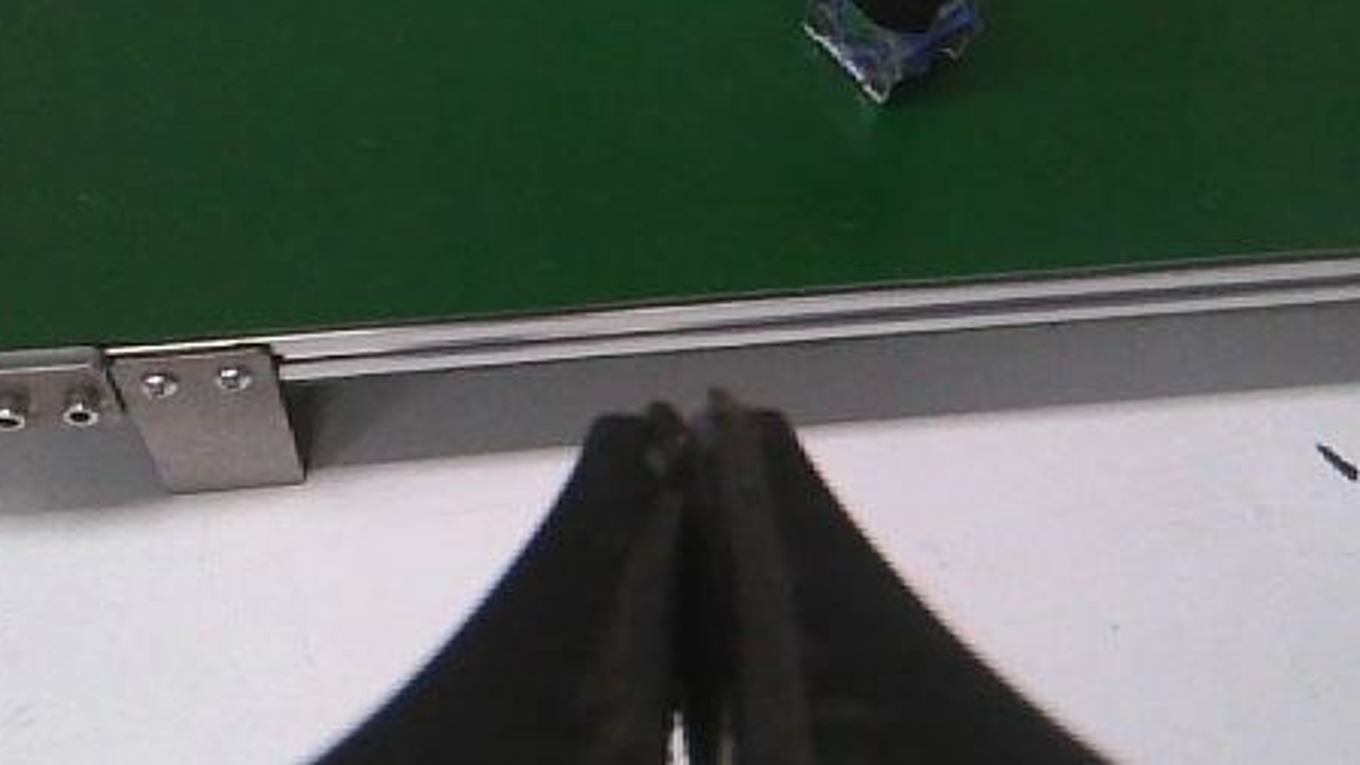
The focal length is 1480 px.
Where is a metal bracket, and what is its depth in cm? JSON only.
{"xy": [207, 405], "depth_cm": 33.6}
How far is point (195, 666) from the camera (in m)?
0.349
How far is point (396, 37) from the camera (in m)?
0.374
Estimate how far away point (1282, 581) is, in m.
0.382
